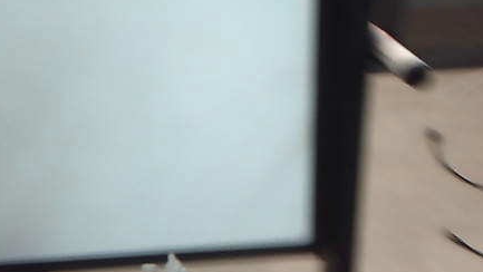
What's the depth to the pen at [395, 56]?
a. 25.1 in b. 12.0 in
b

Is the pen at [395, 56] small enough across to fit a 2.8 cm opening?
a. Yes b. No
a

